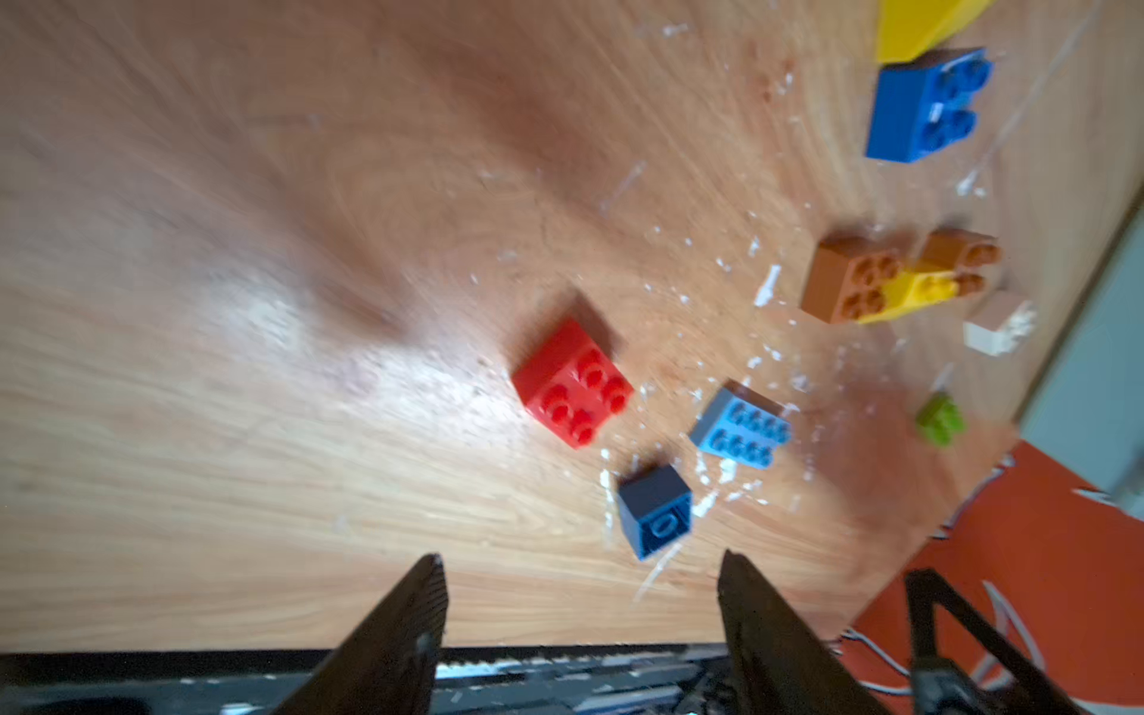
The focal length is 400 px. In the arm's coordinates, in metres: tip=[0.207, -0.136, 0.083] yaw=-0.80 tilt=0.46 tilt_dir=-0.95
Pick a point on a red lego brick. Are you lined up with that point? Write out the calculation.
Red lego brick: at (569, 383)
Spot straight below the gripper: (496, 400)
Gap right in the image: about 0.021 m
Gap up in the image: about 0.013 m
Image right, in the arm's axes = (cos(yaw), sin(yaw)) = (cos(-0.80), sin(-0.80)) = (0.697, -0.717)
Image up, in the arm's axes = (-sin(yaw), cos(yaw)) = (0.717, 0.697)
Move = gap right * image right + gap up * image up = 0.021 * (0.697, -0.717) + 0.013 * (0.717, 0.697) = (0.024, -0.006) m
Goal = tip + move = (0.207, -0.136) + (0.024, -0.006) = (0.231, -0.142) m
Distance to move = sqrt(0.024^2 + (-0.006)^2) = 0.025 m
Lined up (within 0.02 m)? 0.025 >= 0.02, so no
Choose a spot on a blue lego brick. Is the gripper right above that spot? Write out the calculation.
Blue lego brick: at (923, 117)
Spot straight below the gripper: (496, 400)
Gap right in the image: about 0.171 m
Gap up in the image: about 0.083 m
Image right, in the arm's axes = (cos(yaw), sin(yaw)) = (cos(-0.80), sin(-0.80)) = (0.697, -0.717)
Image up, in the arm's axes = (-sin(yaw), cos(yaw)) = (0.717, 0.697)
Move = gap right * image right + gap up * image up = 0.171 * (0.697, -0.717) + 0.083 * (0.717, 0.697) = (0.179, -0.065) m
Goal = tip + move = (0.207, -0.136) + (0.179, -0.065) = (0.386, -0.201) m
Distance to move = sqrt(0.179^2 + (-0.065)^2) = 0.190 m
Lined up (within 0.02 m)? 0.190 >= 0.02, so no
